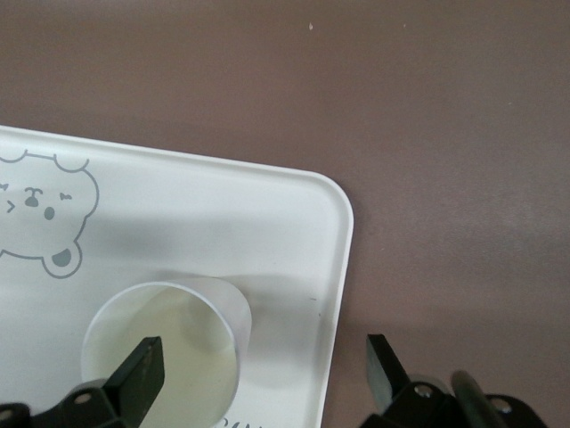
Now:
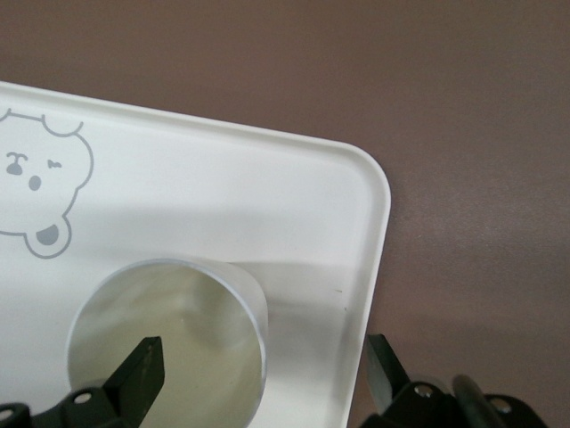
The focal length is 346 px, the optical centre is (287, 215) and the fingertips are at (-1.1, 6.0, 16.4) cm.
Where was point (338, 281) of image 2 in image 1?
[312, 290]
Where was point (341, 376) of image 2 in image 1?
[318, 372]
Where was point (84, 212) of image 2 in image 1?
[92, 237]
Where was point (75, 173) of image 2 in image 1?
[83, 203]
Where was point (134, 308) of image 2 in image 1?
[137, 319]
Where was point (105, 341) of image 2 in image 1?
[113, 347]
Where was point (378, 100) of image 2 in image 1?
[343, 132]
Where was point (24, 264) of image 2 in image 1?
[42, 283]
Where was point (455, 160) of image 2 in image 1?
[411, 181]
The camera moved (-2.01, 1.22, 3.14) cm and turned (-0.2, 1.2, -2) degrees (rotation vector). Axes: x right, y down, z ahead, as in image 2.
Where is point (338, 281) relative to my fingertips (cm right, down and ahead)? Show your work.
Match in image 1: (312, 290)
Lens distortion: small
Corrected for the turn = (312, 290) rotated by (0.2, -1.2, 2) degrees = (302, 289)
Disparity in x = 302 - 338 = -36 px
Pixels from centre = 302 - 287 = 15 px
Depth = (focal length × move right - pixels from centre × move ahead) / disparity = (346 × (-2.01) - 15 × 3.14) / (-36) = (-695.46 - 47.1) / (-36) = -742.56 / (-36) = 20.6 cm
Right of the camera = (x - centre x) × depth / focal length = (338 - 287) × 20.6 / 346 = 3.0 cm
Down from the camera = (y - centre y) × depth / focal length = (281 - 215) × 20.6 / 346 = 3.9 cm
From the fingertips = (right, down, depth) - fingertips = (3.0, 3.9, 20.6) - (-1.1, 6.0, 16.4) = (4.1, -2.1, 4.2) cm
Between the fingers? no
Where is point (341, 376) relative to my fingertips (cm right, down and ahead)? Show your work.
Match in image 1: (318, 372)
Lens distortion: small
Corrected for the turn = (318, 372) rotated by (0.2, -1.2, 2) degrees = (305, 371)
Disparity in x = 305 - 341 = -36 px
Pixels from centre = 305 - 287 = 18 px
Depth = (focal length × move right - pixels from centre × move ahead) / disparity = (346 × (-2.01) - 18 × 3.14) / (-36) = (-695.46 - 56.52) / (-36) = -751.98 / (-36) = 20.9 cm
Right of the camera = (x - centre x) × depth / focal length = (341 - 287) × 20.9 / 346 = 3.3 cm
Down from the camera = (y - centre y) × depth / focal length = (376 - 215) × 20.9 / 346 = 9.7 cm
From the fingertips = (right, down, depth) - fingertips = (3.3, 9.7, 20.9) - (-1.1, 6.0, 16.4) = (4.4, 3.7, 4.5) cm
Between the fingers? no
